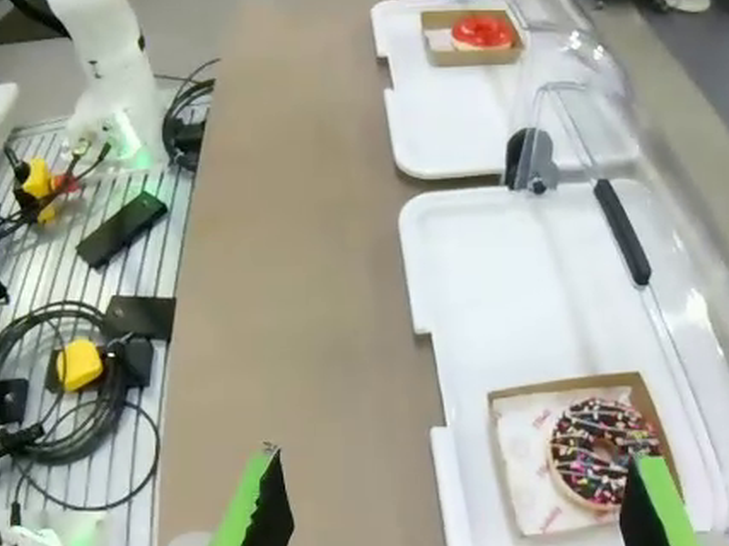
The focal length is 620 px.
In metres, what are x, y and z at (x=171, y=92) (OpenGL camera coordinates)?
(-0.380, 0.350, -1.137)

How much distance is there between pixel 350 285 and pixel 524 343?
0.186m

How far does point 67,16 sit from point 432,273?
2.187 ft

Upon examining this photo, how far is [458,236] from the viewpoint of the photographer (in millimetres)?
651

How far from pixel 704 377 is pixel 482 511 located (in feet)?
0.706

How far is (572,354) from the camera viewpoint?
0.554m

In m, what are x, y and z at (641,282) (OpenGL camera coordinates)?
(0.176, -0.005, -0.367)

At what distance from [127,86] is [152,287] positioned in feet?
1.164

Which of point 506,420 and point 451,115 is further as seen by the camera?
point 451,115

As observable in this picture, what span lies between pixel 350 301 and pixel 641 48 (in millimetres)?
2467

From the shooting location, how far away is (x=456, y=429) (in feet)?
1.685

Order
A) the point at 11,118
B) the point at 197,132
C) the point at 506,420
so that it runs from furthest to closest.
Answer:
the point at 11,118 → the point at 197,132 → the point at 506,420

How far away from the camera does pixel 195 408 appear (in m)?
0.556

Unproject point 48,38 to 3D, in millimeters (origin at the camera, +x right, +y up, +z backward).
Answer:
(-1832, 1341, -3067)

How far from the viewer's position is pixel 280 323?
61.0 cm

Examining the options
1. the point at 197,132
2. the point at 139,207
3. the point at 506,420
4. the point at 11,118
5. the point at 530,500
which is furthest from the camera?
the point at 11,118

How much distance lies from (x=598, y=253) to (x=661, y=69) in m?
2.207

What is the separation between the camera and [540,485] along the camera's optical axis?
46.8cm

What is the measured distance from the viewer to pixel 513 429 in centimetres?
50.3

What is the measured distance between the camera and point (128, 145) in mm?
997

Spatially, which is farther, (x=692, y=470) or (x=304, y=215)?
(x=304, y=215)

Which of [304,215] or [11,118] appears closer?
[304,215]

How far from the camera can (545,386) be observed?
0.507 m
